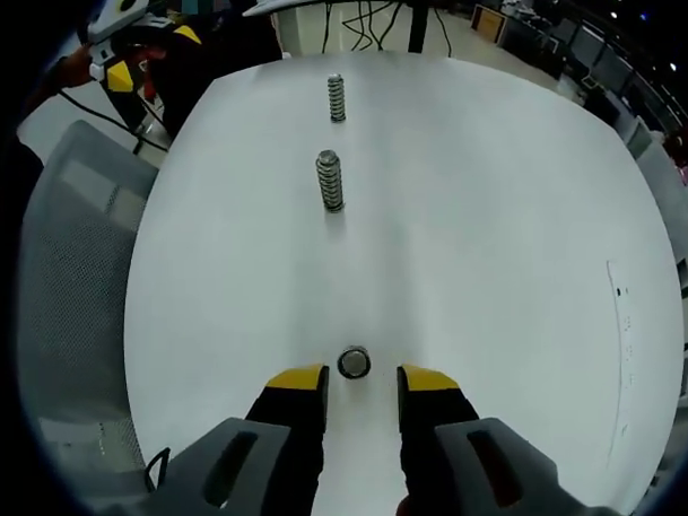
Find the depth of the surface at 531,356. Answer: Roughly 5.4 inches
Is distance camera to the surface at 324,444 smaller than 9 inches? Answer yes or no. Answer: Yes
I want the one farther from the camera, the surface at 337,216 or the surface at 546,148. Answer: The surface at 546,148
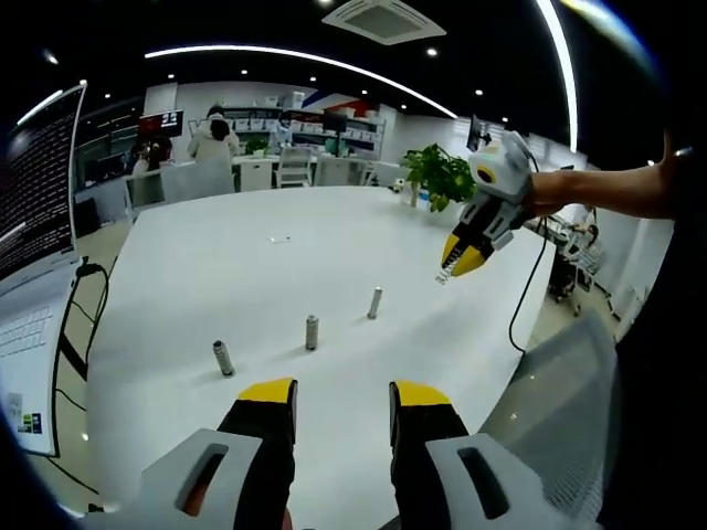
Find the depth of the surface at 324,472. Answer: Roughly 6.6 inches
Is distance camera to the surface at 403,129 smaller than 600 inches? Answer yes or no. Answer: Yes
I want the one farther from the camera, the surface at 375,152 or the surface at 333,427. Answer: The surface at 375,152
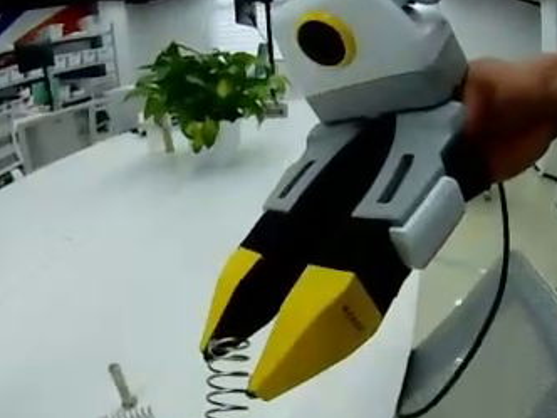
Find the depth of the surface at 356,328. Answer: Roughly 4.3 inches
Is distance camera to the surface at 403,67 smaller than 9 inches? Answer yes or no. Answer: Yes
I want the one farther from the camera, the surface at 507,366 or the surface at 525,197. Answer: The surface at 525,197
